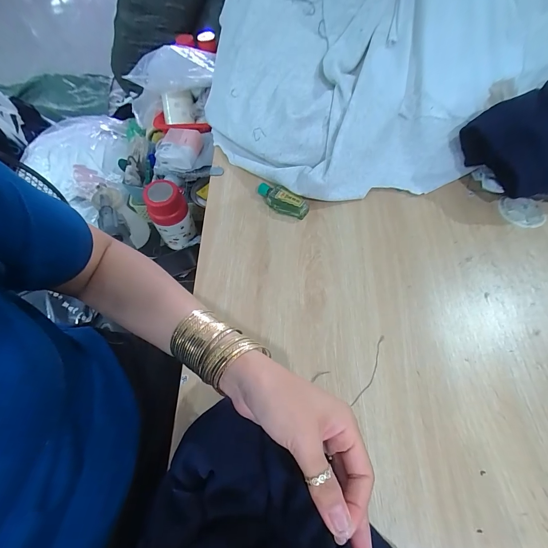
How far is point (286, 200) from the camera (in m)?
0.455
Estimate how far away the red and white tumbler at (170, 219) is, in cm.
77.9
